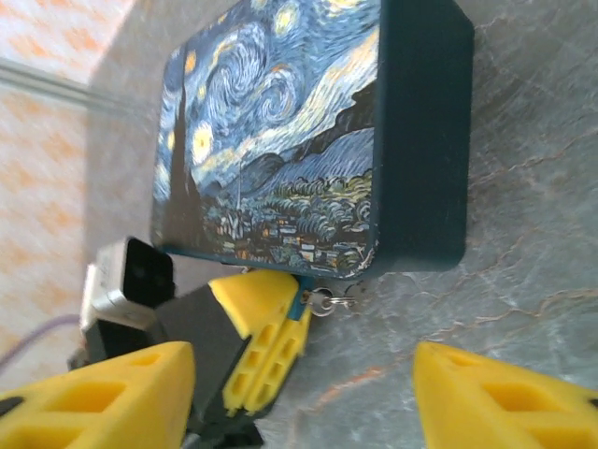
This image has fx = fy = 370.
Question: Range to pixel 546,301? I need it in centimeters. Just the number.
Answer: 14.1

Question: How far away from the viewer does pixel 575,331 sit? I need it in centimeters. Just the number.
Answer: 13.4

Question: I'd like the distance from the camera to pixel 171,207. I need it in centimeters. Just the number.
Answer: 21.3

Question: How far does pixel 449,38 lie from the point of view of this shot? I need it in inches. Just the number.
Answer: 5.9

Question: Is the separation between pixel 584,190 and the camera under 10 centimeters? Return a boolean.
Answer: False

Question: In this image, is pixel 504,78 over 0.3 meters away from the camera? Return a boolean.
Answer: False

